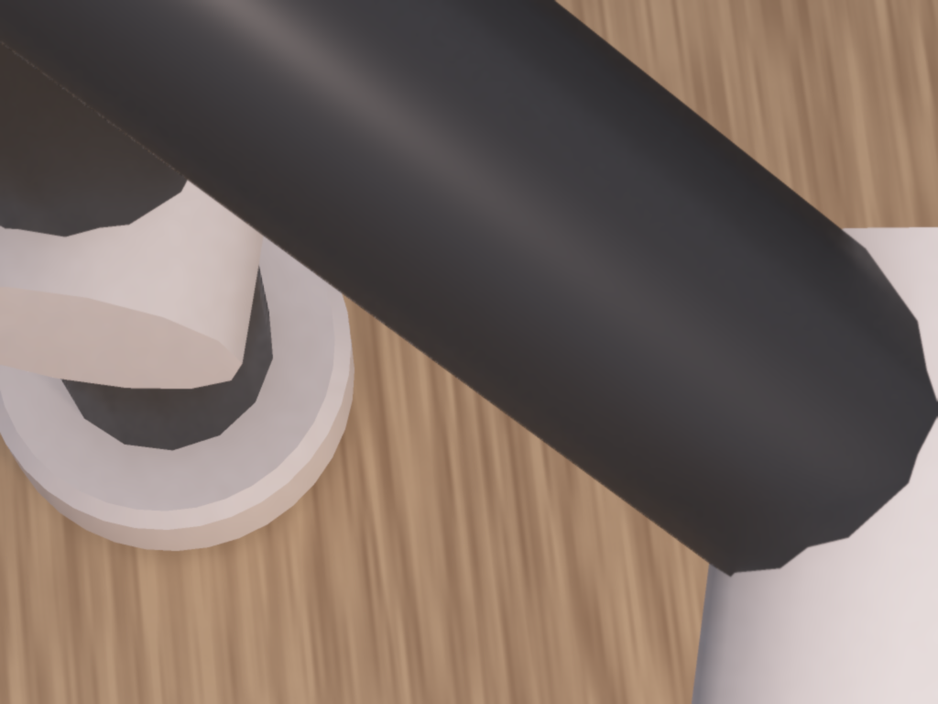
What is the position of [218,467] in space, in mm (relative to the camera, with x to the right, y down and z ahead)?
(-64, 29, 803)

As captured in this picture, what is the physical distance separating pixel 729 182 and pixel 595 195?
0.026 meters

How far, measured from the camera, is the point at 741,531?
490 mm

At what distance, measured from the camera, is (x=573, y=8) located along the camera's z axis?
2.866 feet

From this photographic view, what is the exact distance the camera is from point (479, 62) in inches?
18.01

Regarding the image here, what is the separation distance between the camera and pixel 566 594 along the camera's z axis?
2.725 ft

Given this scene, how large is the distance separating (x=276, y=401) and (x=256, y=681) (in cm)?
7.6

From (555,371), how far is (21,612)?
383 millimetres

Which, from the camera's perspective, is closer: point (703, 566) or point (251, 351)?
point (251, 351)

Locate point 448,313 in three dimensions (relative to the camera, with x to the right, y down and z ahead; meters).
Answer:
(-0.003, -0.006, 0.470)

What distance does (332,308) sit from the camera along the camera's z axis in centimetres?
81.5

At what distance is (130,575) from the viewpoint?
83.2 cm

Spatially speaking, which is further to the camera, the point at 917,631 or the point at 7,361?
the point at 7,361

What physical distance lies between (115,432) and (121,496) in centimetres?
1.8

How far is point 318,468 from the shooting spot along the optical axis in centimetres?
82.6

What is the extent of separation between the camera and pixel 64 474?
803 millimetres

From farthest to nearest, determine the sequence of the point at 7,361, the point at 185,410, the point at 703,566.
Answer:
the point at 703,566 > the point at 185,410 > the point at 7,361

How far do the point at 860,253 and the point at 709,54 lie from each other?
0.378 meters

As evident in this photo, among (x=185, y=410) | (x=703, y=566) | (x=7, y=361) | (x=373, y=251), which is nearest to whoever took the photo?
(x=373, y=251)

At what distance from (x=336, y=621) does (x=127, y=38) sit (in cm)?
40.0

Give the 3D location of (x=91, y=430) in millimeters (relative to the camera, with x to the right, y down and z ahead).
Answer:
(-97, 20, 806)

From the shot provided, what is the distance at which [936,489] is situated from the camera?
1.593 ft
